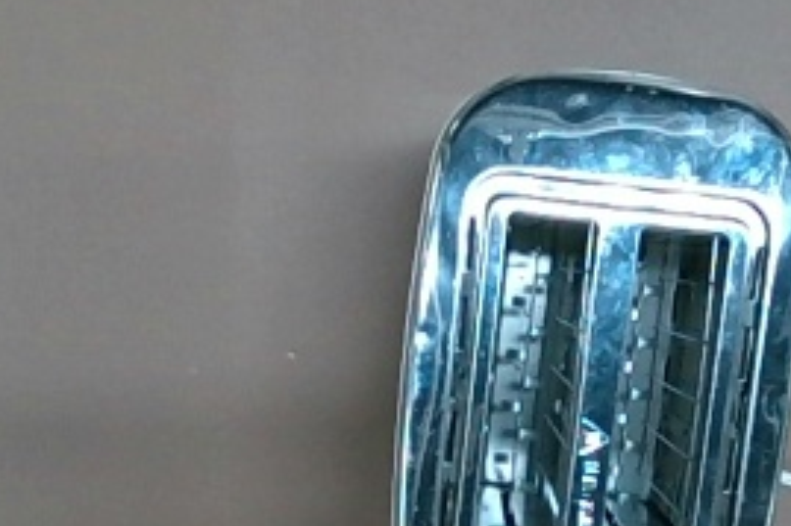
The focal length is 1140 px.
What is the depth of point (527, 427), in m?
0.507
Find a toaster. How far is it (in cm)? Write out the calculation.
Position in the image: (601, 412)
Opposite edges: (405, 361), (790, 407)
Span in pixels = √((790 − 405)² + (407 − 361)²) = 388 px
Physical span ≈ 15.4 cm
Depth = focal length × physical span ÷ span in pixels = 1140 × 15.4 ÷ 388 = 45.2 cm
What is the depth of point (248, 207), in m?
0.611
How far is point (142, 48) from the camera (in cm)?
60.0
